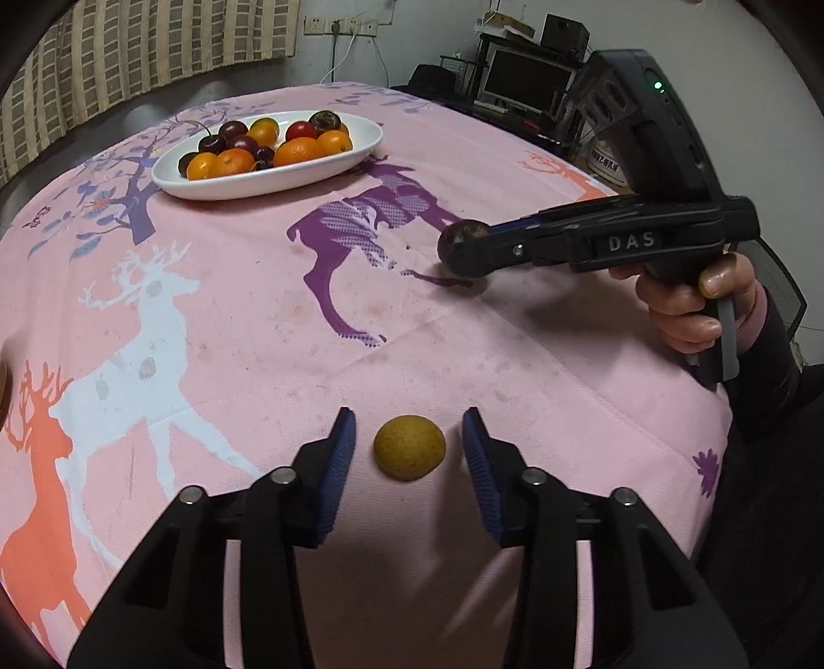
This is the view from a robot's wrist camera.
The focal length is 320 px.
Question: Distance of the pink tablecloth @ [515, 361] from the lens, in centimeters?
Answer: about 16.4 cm

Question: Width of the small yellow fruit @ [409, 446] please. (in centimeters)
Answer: about 2.8 cm

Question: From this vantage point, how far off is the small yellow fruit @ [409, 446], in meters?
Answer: about 0.110 m

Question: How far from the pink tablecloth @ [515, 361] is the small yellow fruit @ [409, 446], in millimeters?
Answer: about 83 mm

